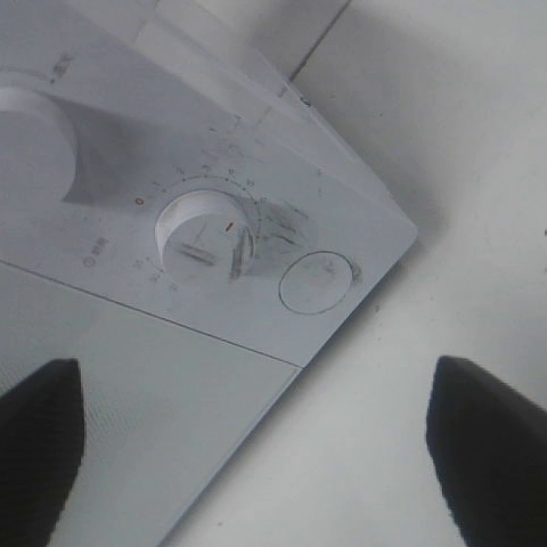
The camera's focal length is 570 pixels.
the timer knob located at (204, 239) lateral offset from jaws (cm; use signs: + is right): -1.7
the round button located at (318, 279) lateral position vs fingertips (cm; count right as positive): 3.2
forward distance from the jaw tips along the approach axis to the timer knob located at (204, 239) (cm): 10.3
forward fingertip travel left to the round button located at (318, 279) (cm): 13.8
